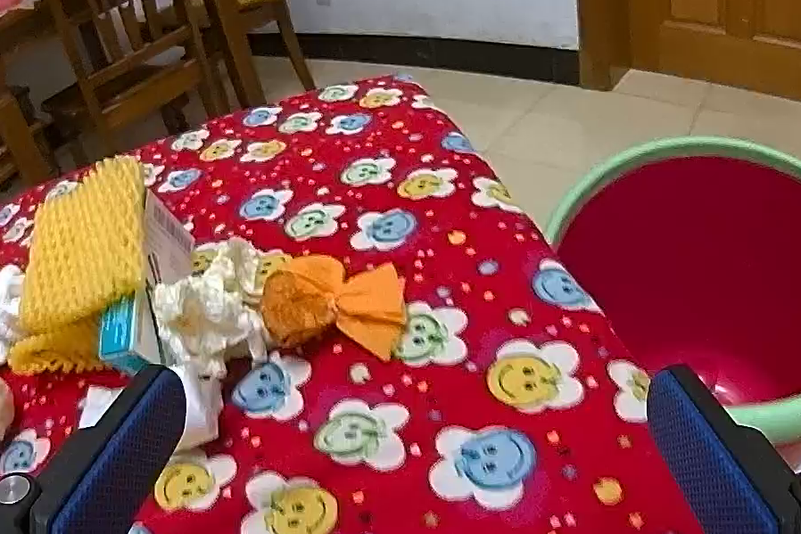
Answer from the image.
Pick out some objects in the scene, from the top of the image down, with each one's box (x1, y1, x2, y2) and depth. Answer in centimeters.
cardboard box: [97, 192, 194, 375]; 20.2 cm
crumpled white paper: [151, 237, 268, 450]; 21.9 cm
orange fabric bow: [260, 255, 405, 360]; 24.1 cm

